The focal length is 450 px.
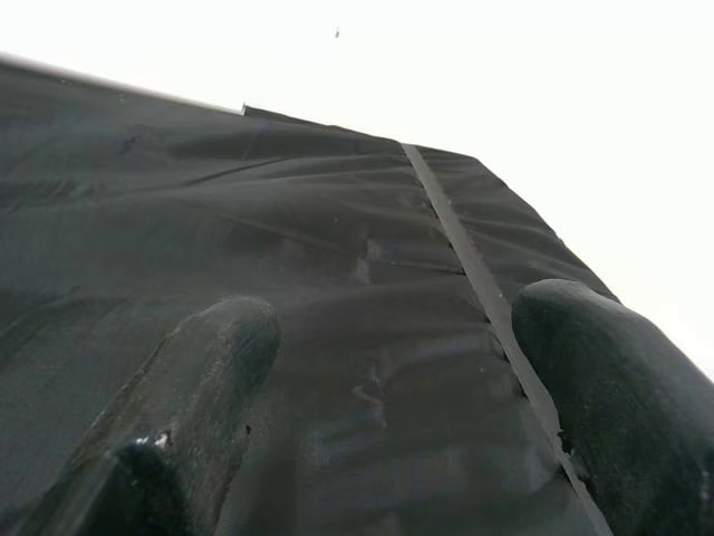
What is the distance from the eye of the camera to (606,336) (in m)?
0.072

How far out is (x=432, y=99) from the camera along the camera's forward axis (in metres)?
0.493

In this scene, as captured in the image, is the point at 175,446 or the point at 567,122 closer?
the point at 175,446

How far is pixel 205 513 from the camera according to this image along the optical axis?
6.9cm

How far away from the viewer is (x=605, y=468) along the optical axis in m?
0.071

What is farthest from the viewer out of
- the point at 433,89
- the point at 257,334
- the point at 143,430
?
the point at 433,89

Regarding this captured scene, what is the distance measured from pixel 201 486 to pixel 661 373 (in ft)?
0.222

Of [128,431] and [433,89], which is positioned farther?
[433,89]

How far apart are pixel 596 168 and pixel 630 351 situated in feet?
1.746

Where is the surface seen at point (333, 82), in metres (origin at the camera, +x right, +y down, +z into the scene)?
(-0.026, -0.192, 0.480)

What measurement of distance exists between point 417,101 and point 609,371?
0.466 meters

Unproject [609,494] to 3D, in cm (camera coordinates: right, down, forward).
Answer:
(4.0, 3.6, 7.0)

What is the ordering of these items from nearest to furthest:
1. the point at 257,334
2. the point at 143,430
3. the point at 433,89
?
the point at 143,430
the point at 257,334
the point at 433,89

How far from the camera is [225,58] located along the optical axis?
1.523ft

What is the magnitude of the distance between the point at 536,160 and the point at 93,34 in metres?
0.487

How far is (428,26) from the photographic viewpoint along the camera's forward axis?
47.5 cm

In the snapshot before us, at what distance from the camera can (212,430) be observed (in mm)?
68

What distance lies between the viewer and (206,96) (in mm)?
473

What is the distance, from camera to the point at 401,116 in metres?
0.496

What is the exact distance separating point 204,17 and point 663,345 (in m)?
0.505

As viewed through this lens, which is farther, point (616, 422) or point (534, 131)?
point (534, 131)

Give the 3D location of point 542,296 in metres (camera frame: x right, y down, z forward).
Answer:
(0.037, 0.007, 0.090)
